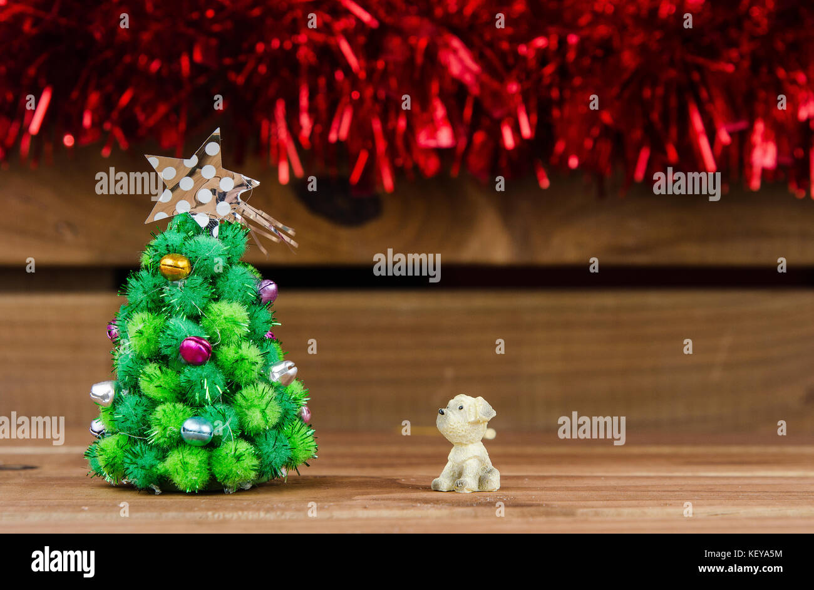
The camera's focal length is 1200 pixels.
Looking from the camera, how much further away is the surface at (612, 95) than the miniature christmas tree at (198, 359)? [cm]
11.9 centimeters
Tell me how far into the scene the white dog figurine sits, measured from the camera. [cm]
38.9 centimeters
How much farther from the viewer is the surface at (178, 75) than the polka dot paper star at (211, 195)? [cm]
10.5 centimeters
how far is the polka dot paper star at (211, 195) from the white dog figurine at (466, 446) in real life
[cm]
11.6 centimeters
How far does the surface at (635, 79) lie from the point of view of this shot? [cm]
48.7 centimeters
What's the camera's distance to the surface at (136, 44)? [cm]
47.7 centimeters
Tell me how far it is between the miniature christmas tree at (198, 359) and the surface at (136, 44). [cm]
16.6 centimeters
